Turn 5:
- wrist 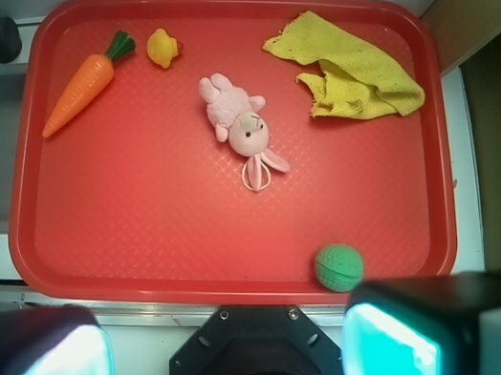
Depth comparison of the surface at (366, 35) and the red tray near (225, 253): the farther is the surface at (366, 35).
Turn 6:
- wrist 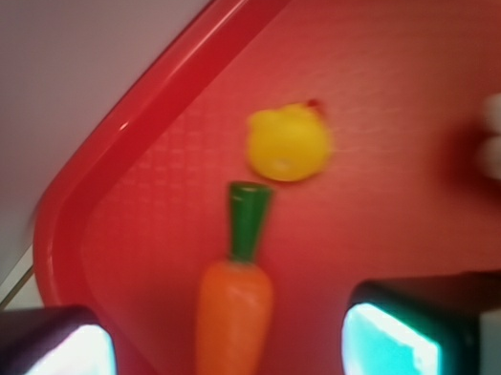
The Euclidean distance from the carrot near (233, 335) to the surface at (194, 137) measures 8.8 cm.
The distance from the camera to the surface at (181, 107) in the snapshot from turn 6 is 14.7 cm.
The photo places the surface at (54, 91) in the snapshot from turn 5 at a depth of 30.3 cm.
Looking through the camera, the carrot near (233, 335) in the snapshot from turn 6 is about 12.2 cm away.
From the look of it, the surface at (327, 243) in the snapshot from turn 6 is 13.5 cm from the camera.
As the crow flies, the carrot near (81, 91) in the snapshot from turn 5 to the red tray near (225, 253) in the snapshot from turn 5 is 20.3 cm.
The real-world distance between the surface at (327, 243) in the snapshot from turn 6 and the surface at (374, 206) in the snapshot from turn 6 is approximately 2.5 cm.
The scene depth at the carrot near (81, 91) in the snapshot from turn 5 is 28.6 cm.
